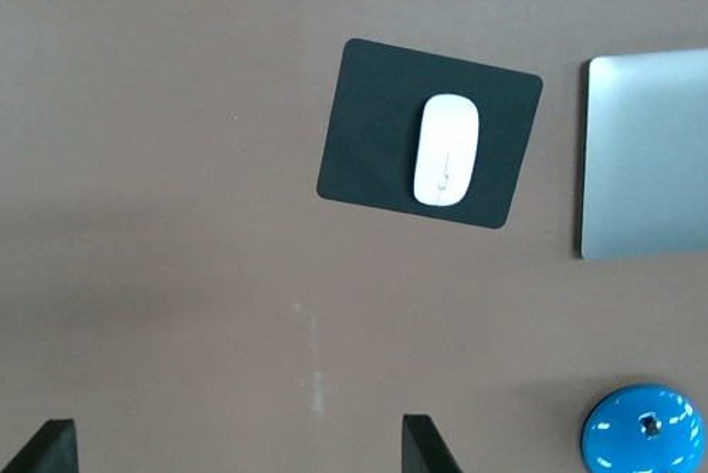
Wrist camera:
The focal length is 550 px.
Range to the laptop? If it isn't there, say 'None'. It's roughly 0.574 m from the lens.
Would a 0.03 m slot accommodate the mouse widthwise? If it isn't there, say 'None'. No.
